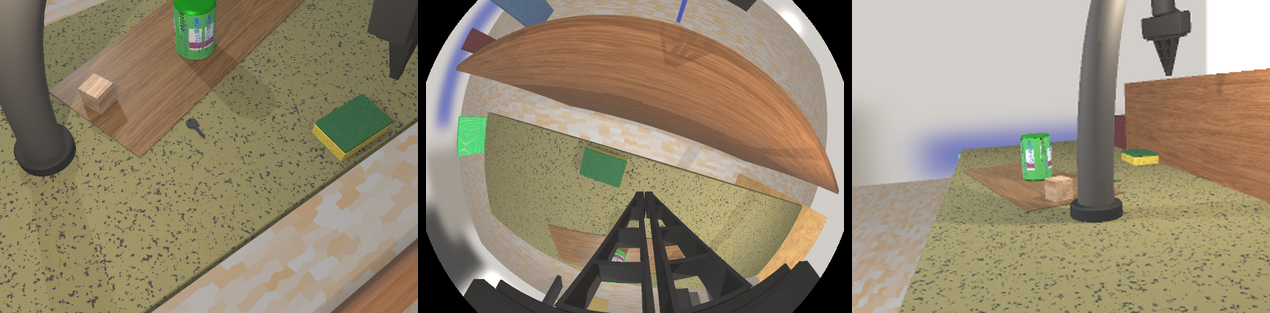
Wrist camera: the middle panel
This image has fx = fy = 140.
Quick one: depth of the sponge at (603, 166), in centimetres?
32.5 cm
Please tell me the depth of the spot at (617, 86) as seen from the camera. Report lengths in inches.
12.0 in
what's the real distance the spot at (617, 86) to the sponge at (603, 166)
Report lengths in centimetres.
19.7 cm
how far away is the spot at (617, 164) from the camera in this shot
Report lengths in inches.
12.7 in
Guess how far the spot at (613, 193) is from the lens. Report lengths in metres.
0.367 m
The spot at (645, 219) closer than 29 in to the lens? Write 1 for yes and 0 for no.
1
